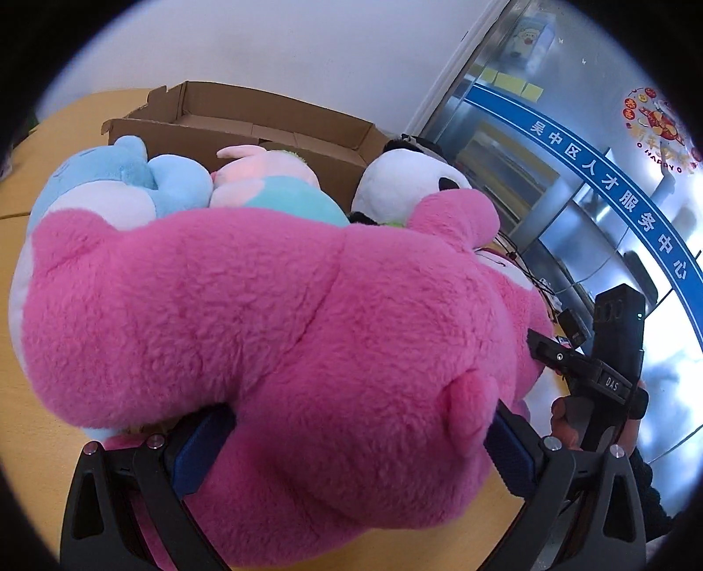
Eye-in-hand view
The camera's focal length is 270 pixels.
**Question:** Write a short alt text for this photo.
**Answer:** A gripper holds a fluffy pink plush toy above a table with other stuffed toys and a cardboard box.

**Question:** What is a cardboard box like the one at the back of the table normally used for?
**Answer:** Storing or carrying things

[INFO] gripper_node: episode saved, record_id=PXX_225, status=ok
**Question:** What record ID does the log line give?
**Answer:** The record ID in the log line is PXX_225.

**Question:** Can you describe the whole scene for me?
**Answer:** A large pink plush toy fills the middle of the view, held between two black gripper jaws. Behind it are more soft toys and a brown cardboard box on a wooden table. On the right, a hand holds a black device in front of glass with a blue banner bearing white Chinese writing.

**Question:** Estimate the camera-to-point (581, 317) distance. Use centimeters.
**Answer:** 51.4 cm.

